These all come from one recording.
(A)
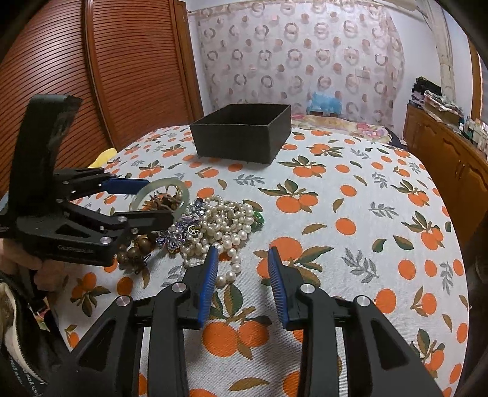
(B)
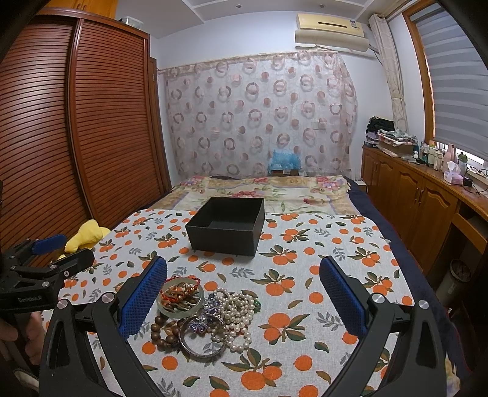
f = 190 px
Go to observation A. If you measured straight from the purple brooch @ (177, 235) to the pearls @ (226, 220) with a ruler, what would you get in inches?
My estimate is 1.9 in.
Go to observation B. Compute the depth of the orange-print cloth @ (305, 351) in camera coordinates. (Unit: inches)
I'd say 6.4 in.
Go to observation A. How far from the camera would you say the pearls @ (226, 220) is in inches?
The pearls @ (226, 220) sits about 6.7 in away.
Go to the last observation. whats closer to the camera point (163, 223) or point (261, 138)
That would be point (163, 223).
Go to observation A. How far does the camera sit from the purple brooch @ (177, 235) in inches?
6.4 in from the camera.
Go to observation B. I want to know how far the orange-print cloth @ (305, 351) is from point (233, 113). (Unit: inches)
Around 87.7 in, point to point.
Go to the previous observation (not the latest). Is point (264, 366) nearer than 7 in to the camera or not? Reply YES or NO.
YES.
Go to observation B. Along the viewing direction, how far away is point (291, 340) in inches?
Roughly 7.1 in from the viewpoint.
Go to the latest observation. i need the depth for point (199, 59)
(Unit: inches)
68.9 in, roughly.
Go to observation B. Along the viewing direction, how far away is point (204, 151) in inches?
Close to 88.7 in.
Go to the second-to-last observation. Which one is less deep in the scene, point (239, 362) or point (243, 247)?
Going with point (239, 362).
